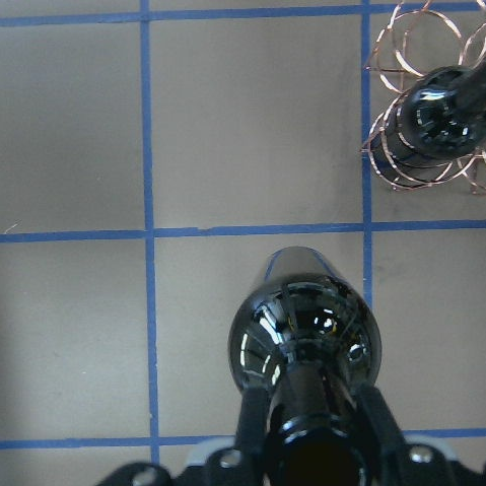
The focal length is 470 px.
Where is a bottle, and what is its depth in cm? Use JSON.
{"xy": [446, 116], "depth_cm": 33.9}
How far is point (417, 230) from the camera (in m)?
0.528
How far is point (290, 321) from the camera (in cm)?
20.3
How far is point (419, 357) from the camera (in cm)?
53.4
